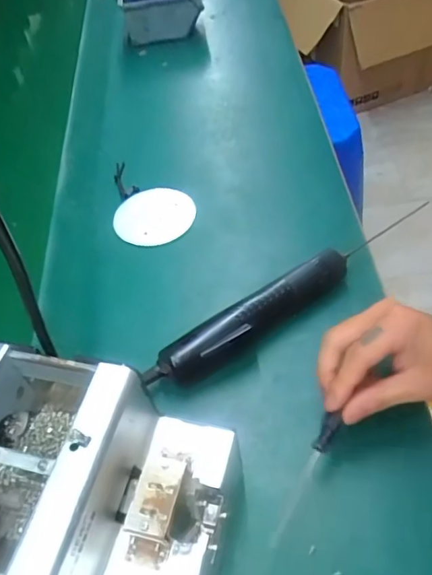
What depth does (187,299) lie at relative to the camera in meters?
0.530

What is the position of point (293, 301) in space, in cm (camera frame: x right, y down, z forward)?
(7.3, 1.3, 47.9)

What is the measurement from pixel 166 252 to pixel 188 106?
0.317 metres

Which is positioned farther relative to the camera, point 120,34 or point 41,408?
point 120,34

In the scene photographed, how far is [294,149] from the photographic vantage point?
2.192ft

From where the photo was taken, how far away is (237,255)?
22.51 inches

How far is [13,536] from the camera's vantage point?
0.341 metres

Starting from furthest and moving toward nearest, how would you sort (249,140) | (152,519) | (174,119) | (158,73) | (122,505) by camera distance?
(158,73)
(174,119)
(249,140)
(122,505)
(152,519)

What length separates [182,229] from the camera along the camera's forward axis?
59.9 cm

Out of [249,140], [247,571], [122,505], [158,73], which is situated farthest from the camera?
[158,73]

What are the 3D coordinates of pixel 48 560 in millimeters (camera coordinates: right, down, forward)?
(-80, 130, 240)

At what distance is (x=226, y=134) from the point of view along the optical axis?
71.6 cm

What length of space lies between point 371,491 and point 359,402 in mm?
79

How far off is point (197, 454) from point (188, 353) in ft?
0.364

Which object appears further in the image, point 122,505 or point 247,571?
point 247,571

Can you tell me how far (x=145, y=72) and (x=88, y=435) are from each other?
28.38 inches

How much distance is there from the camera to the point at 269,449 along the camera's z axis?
0.411 metres

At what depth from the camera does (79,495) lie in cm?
25.7

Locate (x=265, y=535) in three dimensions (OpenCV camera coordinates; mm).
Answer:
(36, 182, 363)

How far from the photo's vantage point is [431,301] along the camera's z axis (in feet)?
4.848

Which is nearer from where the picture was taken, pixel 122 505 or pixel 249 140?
pixel 122 505

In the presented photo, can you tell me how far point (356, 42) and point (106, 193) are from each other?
1.506m

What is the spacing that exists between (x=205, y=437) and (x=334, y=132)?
33.26 inches
